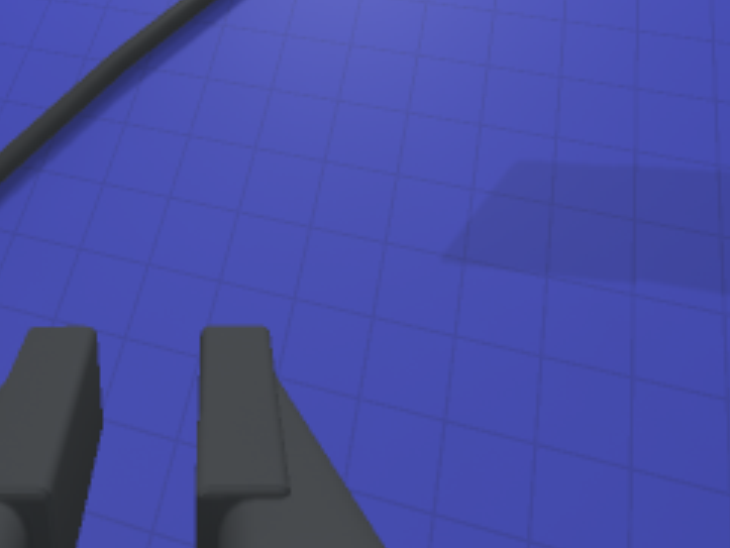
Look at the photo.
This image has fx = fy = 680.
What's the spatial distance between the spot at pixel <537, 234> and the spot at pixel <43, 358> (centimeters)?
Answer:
12.5 cm
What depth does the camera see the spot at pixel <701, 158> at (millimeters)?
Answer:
190 mm
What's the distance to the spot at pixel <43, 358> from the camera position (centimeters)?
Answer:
9.1 cm
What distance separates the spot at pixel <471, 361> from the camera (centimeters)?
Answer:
17.0 cm
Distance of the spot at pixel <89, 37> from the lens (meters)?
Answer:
0.185 m
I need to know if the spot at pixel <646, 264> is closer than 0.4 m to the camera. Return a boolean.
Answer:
True
